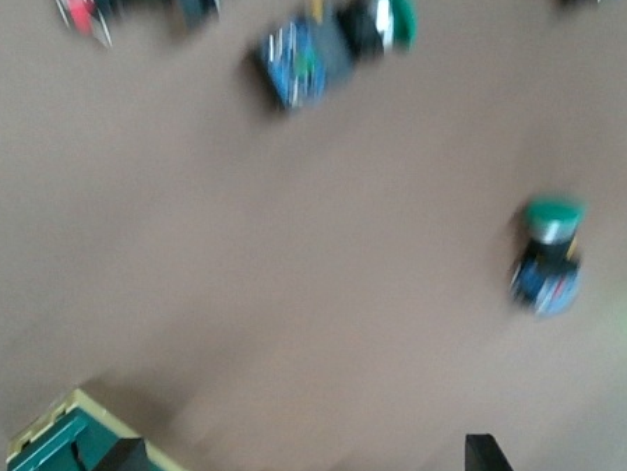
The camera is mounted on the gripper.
(1) What depth does the camera see pixel (59, 187) at (cm)? Roughly is fine. Answer in JSON.
Solution: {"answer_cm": 26}
(2) Checking: how far is the spot at (59, 457) from my camera right now (cm)? Roughly is fine. Answer in JSON.
Solution: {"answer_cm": 27}
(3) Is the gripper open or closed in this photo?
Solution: It looks open, with the two dark fingertips at the bottom edge set well apart.
(4) I want to know how far pixel (240, 249) is from the camera. I need it in cm. Roughly is fine. Answer in JSON.
Solution: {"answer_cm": 30}
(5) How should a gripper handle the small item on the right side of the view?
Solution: Close gently around its sides and avoid squeezing hard, since it may have delicate parts.
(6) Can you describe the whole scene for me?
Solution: The blurry photo looks onto a plain, pinkish-beige surface with a few small objects spread across it. Items with green round tops and blue patterned parts sit at the top and on the right, and other items are cut off by the top edge. A teal container with a pale yellow rim is in the bottom left corner, and dark gripper tips show along the bottom edge.
(7) What distance is pixel (437, 449) from the camera at (cm)? Roughly is fine. Answer in JSON.
Solution: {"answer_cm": 41}
